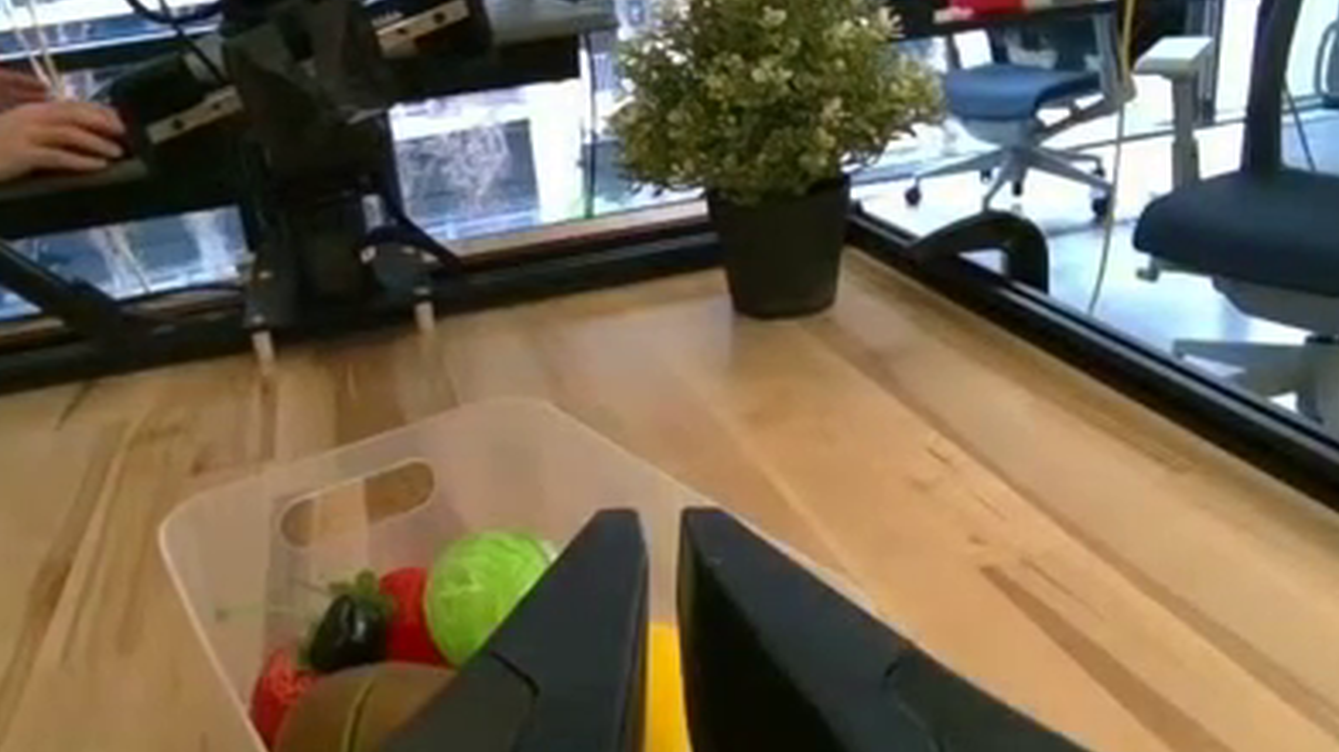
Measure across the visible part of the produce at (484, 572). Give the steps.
True size ≈ 4.0 cm
Edges: (431, 634), (519, 533)
Apparent size = √((519 − 431)² + (634 − 533)²) = 134 px
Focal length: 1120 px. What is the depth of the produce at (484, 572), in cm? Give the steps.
Depth = focal length × true size / apparent size = 1120 × 4.0 / 134 = 33.4 cm
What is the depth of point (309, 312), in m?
0.73
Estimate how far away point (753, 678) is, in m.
0.08
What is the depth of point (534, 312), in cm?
75.1
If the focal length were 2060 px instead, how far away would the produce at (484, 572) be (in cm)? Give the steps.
Depth = focal length × true size / apparent size = 2060 × 4.0 / 134 = 61.5 cm
